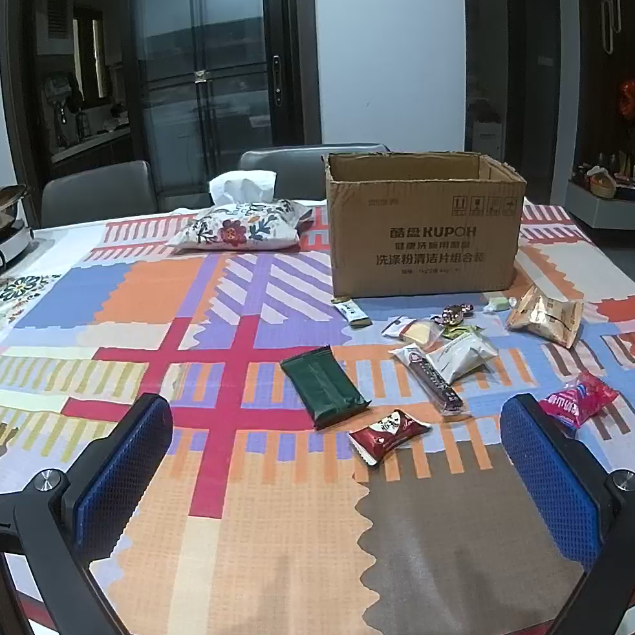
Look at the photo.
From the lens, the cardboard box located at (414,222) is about 44.1 centimeters away.
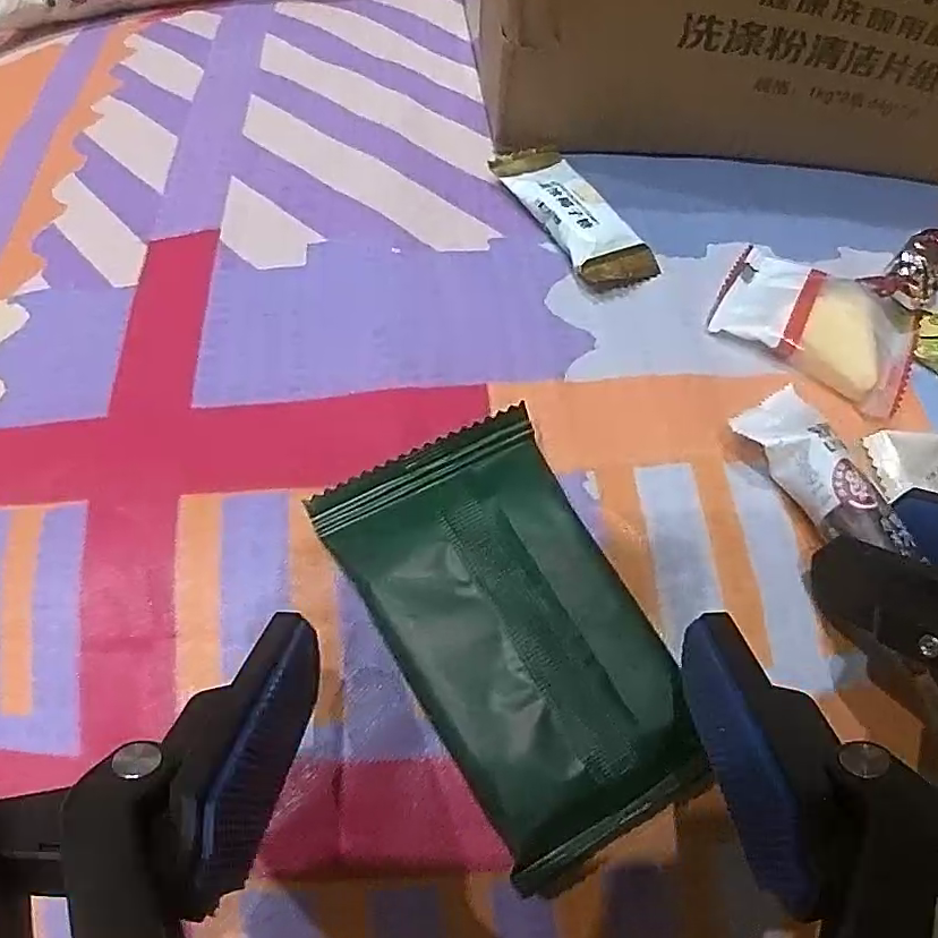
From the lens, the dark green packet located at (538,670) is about 13.1 centimeters away.
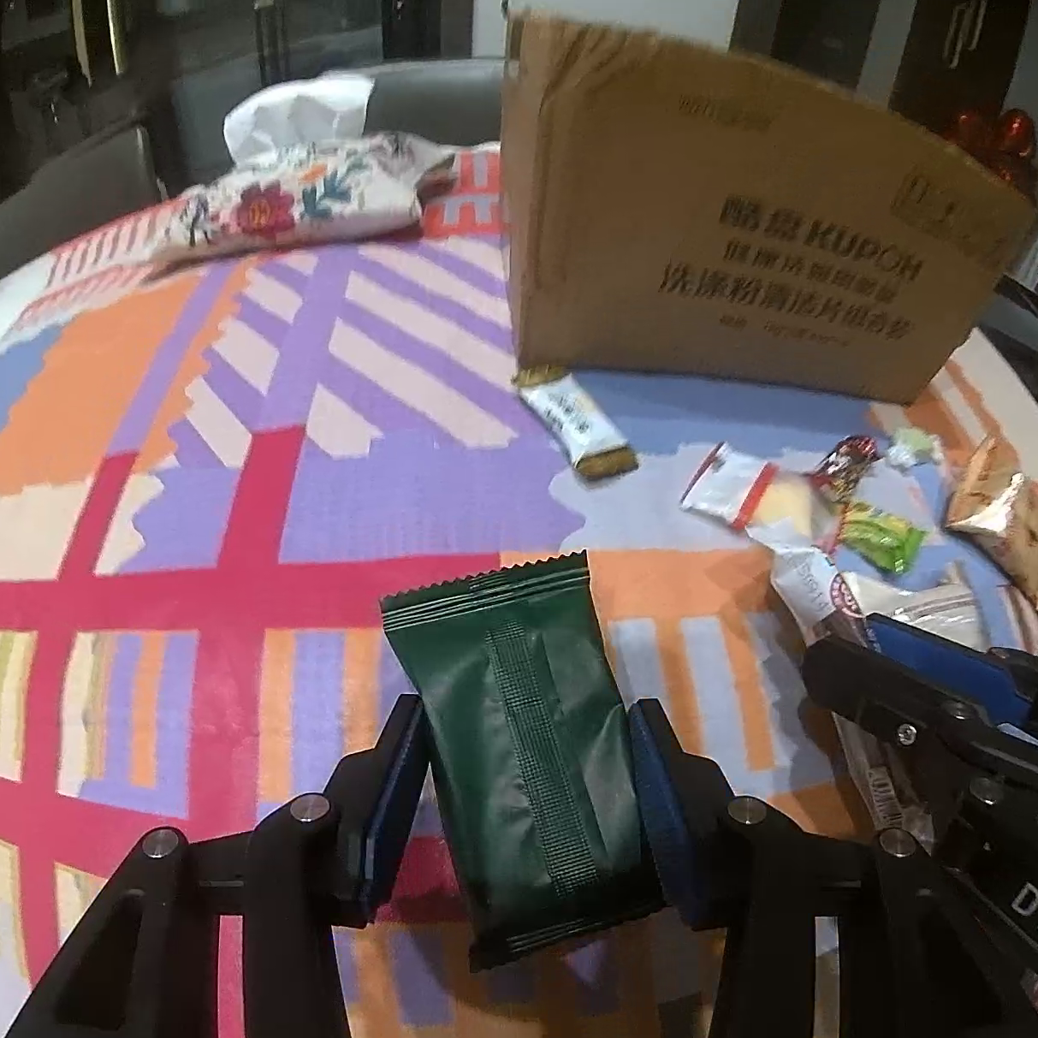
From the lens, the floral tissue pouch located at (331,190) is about 24.5 centimeters away.
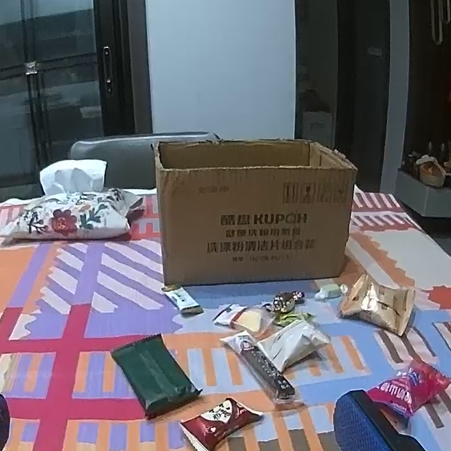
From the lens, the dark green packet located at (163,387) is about 33.0 centimeters away.
